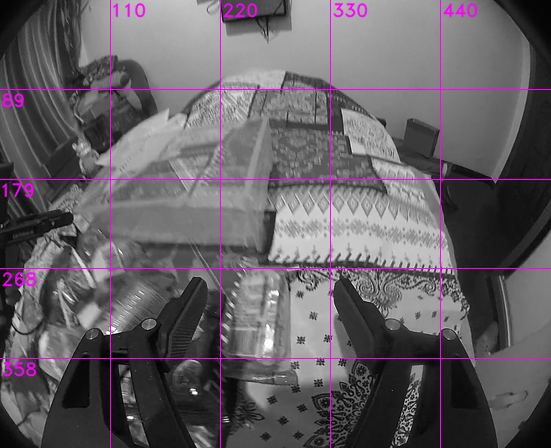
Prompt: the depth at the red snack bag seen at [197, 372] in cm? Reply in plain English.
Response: The depth of the red snack bag seen at [197, 372] is 10.5 cm.

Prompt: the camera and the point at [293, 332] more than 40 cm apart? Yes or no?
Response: No.

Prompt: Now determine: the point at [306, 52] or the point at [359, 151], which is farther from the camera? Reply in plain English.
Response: Of the two, the point at [306, 52] and the point at [359, 151], the farther is the point at [306, 52].

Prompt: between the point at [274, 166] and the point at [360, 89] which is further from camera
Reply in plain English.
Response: Comparing the point at [274, 166] with the point at [360, 89], the object at greater depth is the point at [360, 89].

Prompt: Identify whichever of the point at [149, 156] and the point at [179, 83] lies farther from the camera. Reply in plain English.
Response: Comparing how far the point at [149, 156] and the point at [179, 83] are from the camera, the farther is the point at [179, 83].

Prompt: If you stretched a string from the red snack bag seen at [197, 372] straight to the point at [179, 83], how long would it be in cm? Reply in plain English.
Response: Straight-line distance, the red snack bag seen at [197, 372] to the point at [179, 83]: 175.0 cm.

